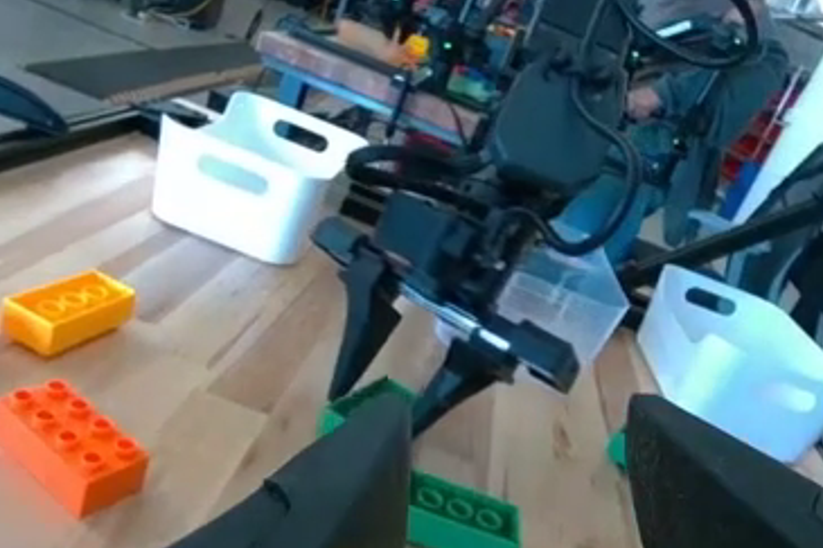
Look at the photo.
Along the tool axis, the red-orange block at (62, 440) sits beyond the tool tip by 16.7 centimeters.
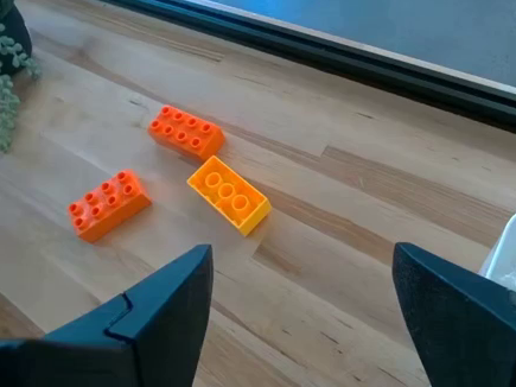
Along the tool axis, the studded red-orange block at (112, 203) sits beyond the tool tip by 20.3 centimeters.
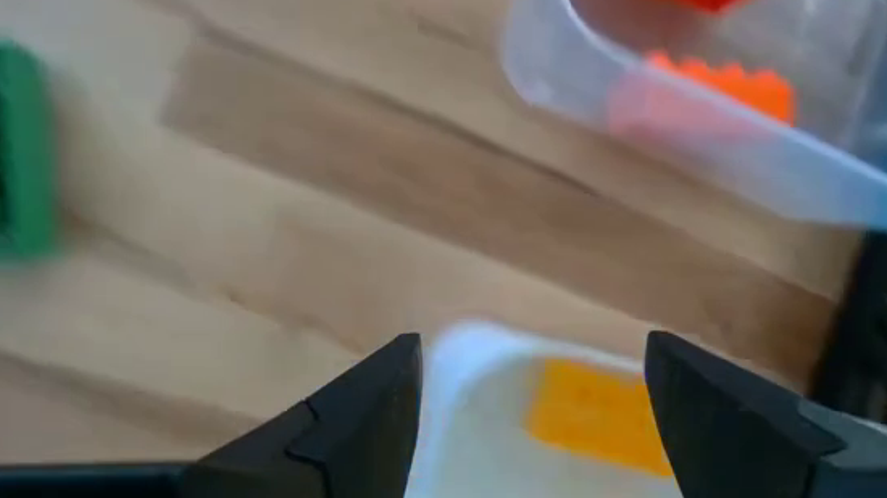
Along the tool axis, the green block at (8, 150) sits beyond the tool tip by 5.7 centimeters.
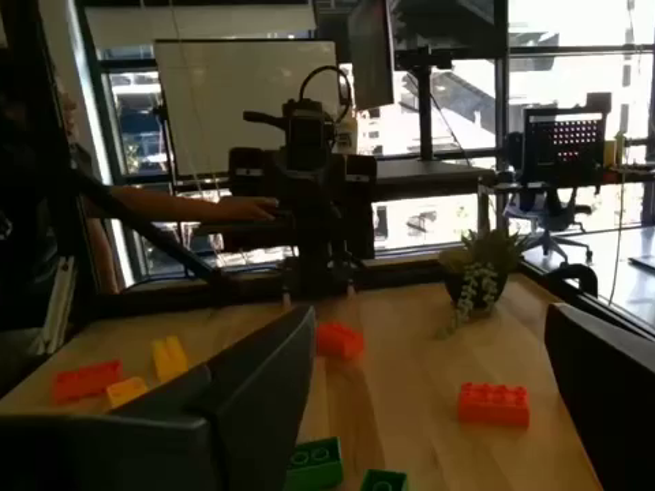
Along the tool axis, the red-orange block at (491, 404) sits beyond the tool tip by 22.9 centimeters.
